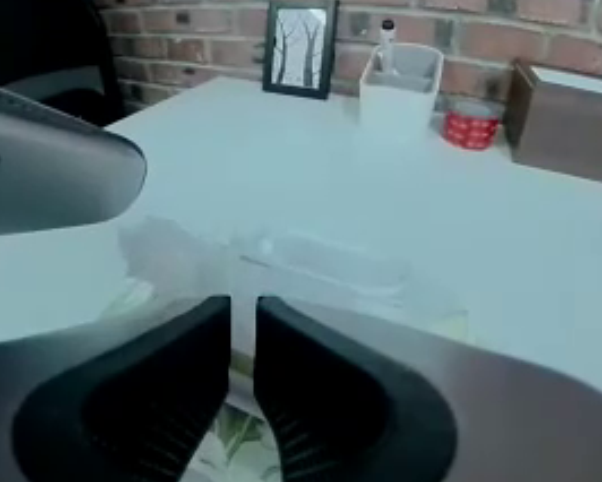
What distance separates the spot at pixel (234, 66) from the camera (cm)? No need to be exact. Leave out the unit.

55

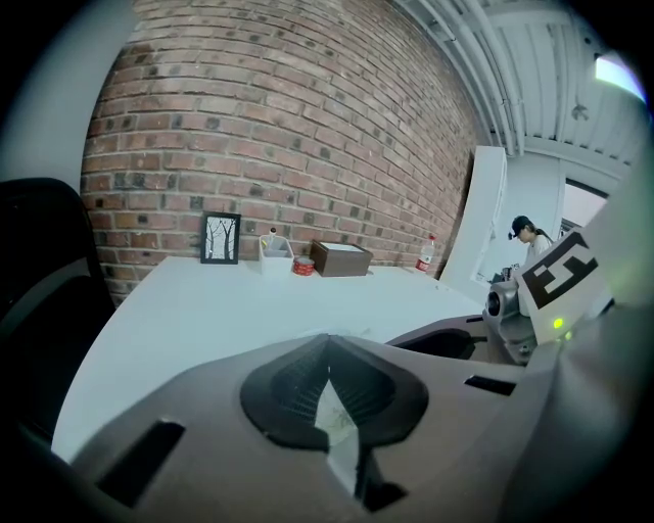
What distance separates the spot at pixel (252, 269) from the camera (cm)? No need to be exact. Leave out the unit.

44

